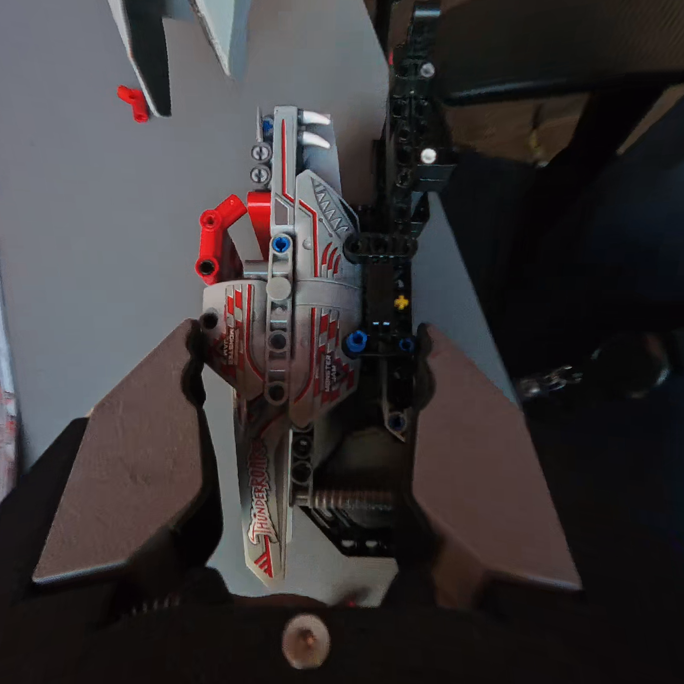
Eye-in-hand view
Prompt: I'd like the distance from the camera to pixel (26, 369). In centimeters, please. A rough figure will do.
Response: around 19 cm

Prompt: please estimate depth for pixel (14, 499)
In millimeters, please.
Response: around 65 mm

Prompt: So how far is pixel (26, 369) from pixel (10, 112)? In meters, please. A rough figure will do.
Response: around 0.16 m

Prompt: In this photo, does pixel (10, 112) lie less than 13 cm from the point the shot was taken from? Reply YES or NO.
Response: NO

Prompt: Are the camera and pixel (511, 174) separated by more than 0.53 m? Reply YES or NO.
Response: NO

